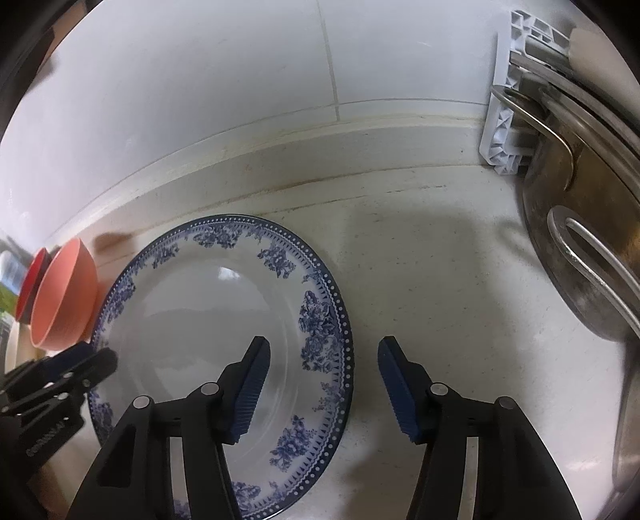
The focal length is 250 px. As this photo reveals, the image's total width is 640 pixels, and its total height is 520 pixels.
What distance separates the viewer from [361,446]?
9.8 centimetres

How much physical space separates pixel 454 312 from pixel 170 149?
0.816 feet

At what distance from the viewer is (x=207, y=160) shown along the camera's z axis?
174mm

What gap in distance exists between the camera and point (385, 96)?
0.15 m

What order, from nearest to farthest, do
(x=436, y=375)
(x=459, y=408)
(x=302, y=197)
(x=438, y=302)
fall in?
(x=459, y=408), (x=436, y=375), (x=438, y=302), (x=302, y=197)

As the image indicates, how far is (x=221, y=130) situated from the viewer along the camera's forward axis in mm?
161

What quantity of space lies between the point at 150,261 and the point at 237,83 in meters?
0.16

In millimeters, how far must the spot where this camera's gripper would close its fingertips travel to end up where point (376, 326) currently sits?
29

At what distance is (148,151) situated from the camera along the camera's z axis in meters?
0.16

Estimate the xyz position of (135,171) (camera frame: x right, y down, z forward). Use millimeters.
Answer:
(-182, -100, 169)

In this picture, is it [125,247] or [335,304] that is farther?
[125,247]

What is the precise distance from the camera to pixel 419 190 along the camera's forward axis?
17.7cm

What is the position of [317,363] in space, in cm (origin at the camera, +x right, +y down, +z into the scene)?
(-0.3, 4.2, 11.3)

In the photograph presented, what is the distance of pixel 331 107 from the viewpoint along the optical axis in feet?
0.52

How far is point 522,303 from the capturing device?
11.7 cm

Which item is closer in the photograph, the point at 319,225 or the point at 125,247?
the point at 319,225

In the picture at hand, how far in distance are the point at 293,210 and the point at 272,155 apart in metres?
0.05

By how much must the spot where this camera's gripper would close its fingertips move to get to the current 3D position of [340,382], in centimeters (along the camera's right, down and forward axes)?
(0.6, 1.2, -2.5)

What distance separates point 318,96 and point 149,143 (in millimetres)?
149

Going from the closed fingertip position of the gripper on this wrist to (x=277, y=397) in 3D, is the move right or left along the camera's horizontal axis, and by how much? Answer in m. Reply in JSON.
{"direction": "left", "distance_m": 0.025}

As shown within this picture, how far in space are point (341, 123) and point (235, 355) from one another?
0.592 feet

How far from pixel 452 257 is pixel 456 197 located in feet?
0.20

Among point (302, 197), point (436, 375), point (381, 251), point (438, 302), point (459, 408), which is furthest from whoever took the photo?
point (302, 197)

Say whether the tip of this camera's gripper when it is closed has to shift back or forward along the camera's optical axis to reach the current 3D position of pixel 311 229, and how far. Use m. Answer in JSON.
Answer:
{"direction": "forward", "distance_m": 0.042}

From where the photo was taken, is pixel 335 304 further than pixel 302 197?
No

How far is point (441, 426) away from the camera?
0.189ft

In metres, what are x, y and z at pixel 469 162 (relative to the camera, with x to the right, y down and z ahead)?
(0.137, -0.106, 0.185)
